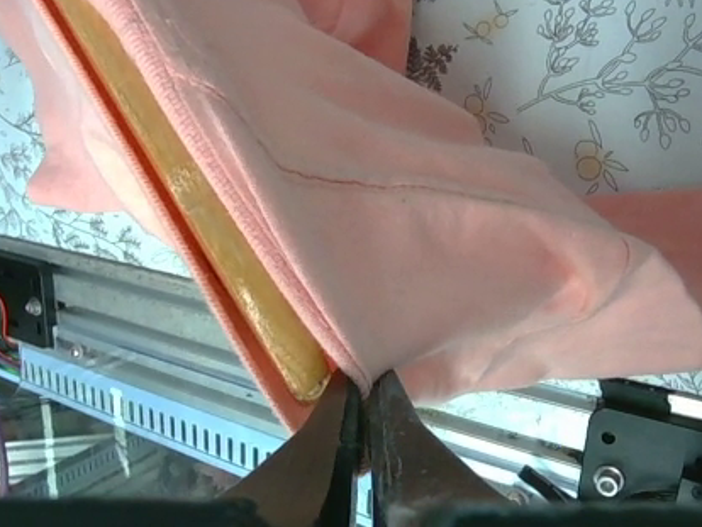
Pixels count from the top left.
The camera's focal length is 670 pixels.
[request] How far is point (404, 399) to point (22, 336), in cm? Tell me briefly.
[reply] The segment joining point (404, 399) and point (22, 336) has a length of 50.4 cm.
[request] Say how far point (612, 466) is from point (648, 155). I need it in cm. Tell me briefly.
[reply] As the crow flies, point (612, 466) to point (648, 155) is 14.2 cm.
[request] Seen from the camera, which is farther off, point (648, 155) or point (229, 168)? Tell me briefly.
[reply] Seen from the camera, of point (648, 155) and point (229, 168) the further one is point (648, 155).
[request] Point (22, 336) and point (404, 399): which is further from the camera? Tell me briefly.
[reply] Between point (404, 399) and point (22, 336), the one that lies farther from the camera is point (22, 336).
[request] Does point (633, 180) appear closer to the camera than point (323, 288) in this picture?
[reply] No.
